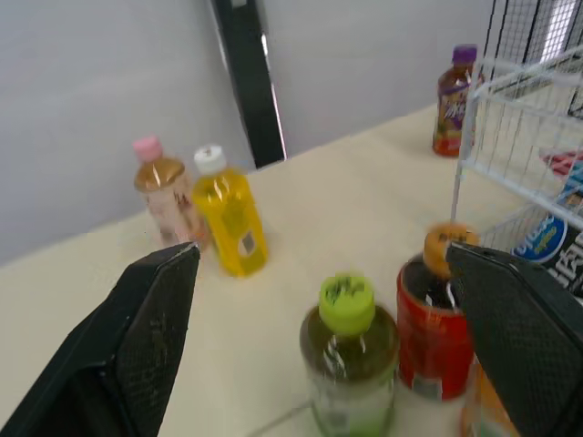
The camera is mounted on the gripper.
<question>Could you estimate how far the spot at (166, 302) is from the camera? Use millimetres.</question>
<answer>75 millimetres</answer>
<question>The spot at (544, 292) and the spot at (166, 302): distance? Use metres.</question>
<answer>0.075 metres</answer>
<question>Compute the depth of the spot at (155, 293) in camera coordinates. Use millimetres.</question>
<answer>71 millimetres</answer>
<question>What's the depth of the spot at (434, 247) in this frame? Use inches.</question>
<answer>8.4 inches</answer>
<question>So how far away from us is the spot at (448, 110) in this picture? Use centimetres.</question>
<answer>51.8 centimetres</answer>
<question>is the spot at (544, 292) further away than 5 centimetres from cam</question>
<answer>yes</answer>
